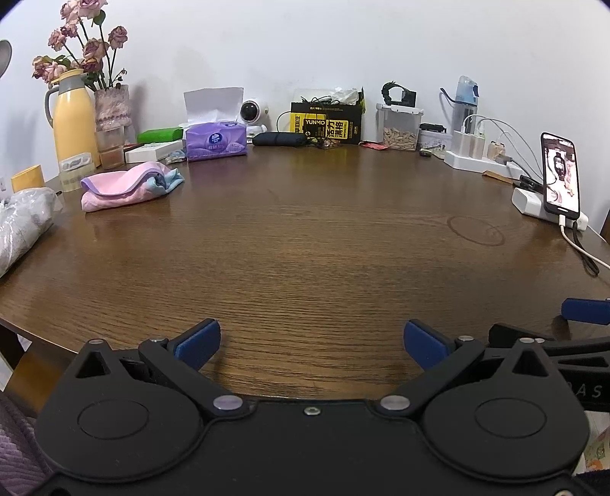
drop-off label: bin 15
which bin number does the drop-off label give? the label says bin 15.
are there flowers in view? yes, there are some pinkish flowers in a vase at the back left.
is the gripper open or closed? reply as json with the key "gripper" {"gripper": "open"}
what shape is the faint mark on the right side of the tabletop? a round ring
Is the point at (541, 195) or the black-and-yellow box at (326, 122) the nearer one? The point at (541, 195).
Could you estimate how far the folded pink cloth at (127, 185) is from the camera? 33.9cm.
